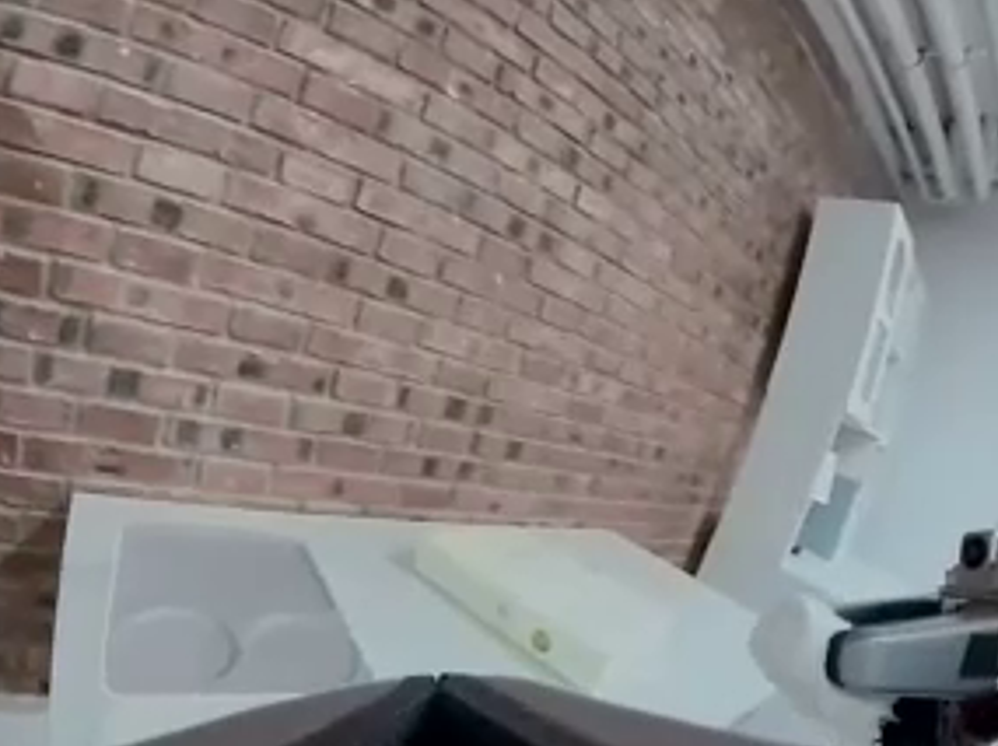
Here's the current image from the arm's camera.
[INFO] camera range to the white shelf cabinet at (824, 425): 138.3 cm
